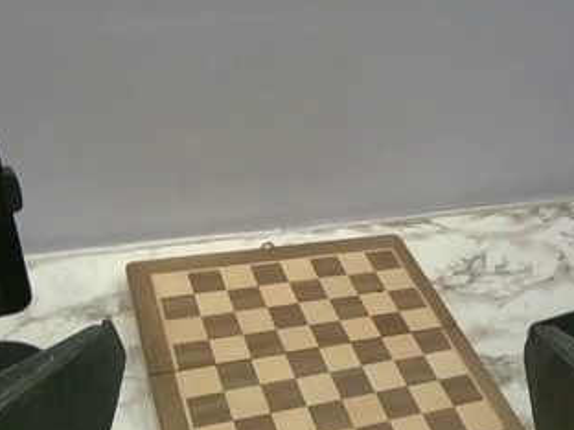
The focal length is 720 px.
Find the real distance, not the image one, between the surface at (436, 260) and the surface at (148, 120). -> 344 mm.
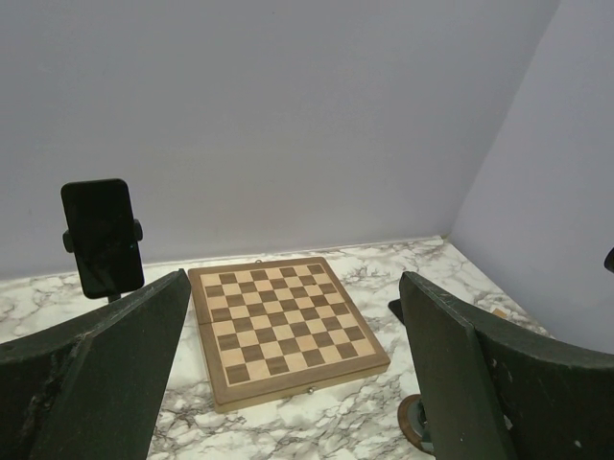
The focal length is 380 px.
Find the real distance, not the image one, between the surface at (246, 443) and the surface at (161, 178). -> 445 mm.
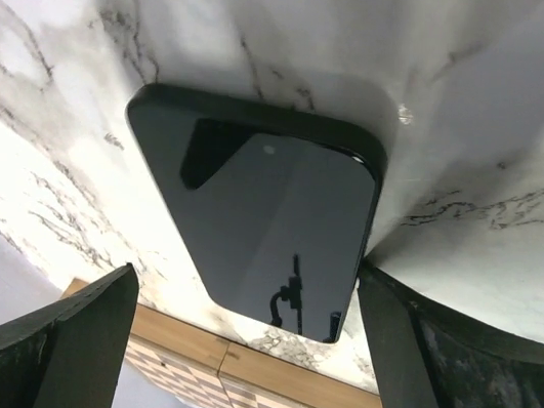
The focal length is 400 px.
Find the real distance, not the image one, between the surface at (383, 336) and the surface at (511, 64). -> 77 mm.
